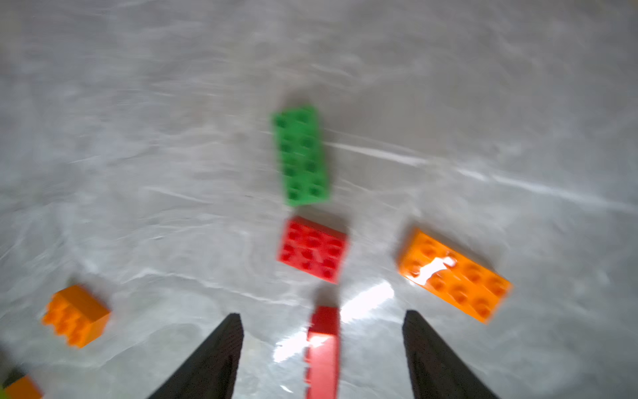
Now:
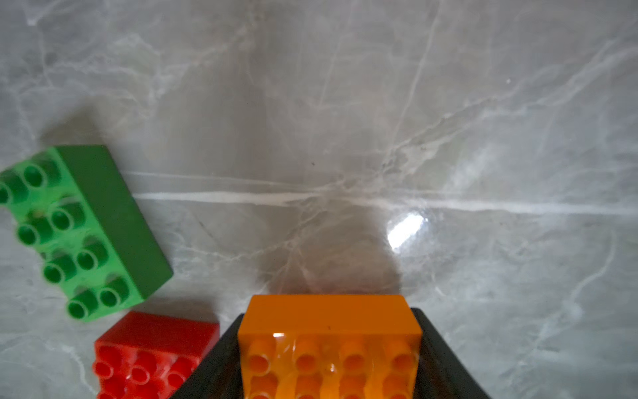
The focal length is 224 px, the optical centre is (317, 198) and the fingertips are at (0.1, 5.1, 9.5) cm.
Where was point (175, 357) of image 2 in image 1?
[327, 240]
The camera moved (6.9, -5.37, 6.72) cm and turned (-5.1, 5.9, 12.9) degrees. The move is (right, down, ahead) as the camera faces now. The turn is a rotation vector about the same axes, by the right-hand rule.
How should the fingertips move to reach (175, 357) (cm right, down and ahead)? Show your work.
Same point in image 1: (327, 240)
Lens distortion: small
Corrected for the turn = (327, 240) rotated by (5.1, -5.9, -12.9) degrees = (311, 219)
Parallax in y = 219 - 357 = -138 px
Pixels from centre = 219 - 198 = 21 px
Depth = (focal length * move down - pixels from centre * move ahead) / parallax = (224 * (-5.37) - 21 * 6.72) / (-138) = (-1202.88 - 141.12) / (-138) = -1344 / (-138) = 9.7 cm
Right of the camera ~ -6.2 cm
Down from the camera ~ 6.4 cm
From the fingertips = (right, down, depth) - fingertips = (-6.2, 6.4, 9.7) - (0.1, 5.1, 9.5) = (-6.3, 1.3, 0.2) cm
Would the fingertips close on that exact spot? no
